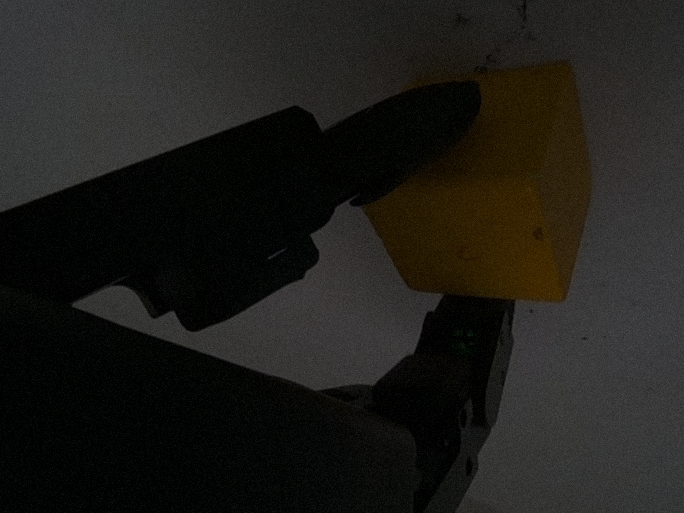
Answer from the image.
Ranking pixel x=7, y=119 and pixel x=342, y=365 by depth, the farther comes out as pixel x=342, y=365.
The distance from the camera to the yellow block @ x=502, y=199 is 13 cm.
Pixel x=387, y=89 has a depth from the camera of 18 cm.
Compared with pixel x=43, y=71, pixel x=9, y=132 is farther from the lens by 6 cm.
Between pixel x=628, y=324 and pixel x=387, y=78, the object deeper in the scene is pixel x=628, y=324.
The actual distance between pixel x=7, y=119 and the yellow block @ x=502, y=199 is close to 27 cm.
